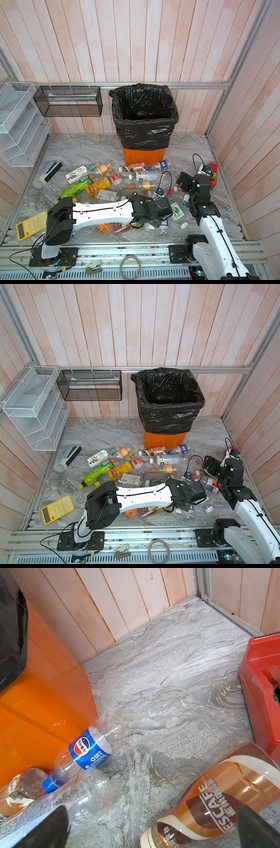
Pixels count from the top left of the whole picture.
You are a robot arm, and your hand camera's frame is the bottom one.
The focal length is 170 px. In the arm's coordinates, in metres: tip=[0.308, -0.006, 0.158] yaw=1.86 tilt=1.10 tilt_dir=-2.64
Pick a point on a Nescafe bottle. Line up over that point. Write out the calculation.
Nescafe bottle: at (223, 795)
Spot straight below the gripper: (186, 825)
Gap right in the image ≈ 0.041 m
Gap up in the image ≈ 0.021 m
Image right, in the arm's axes = (cos(yaw), sin(yaw)) = (cos(1.86), sin(1.86)) = (-0.285, 0.958)
Image up, in the arm's axes = (-sin(yaw), cos(yaw)) = (-0.958, -0.285)
Move = gap right × image right + gap up × image up = 0.041 × (-0.285, 0.958) + 0.021 × (-0.958, -0.285) = (-0.032, 0.033) m
New position = tip + move = (0.308, -0.006) + (-0.032, 0.033) = (0.276, 0.027) m
Length of the move = √((-0.032)² + 0.033²) = 0.046 m
Lined up to begin with (within 0.02 m)? 0.046 ≥ 0.02, so no
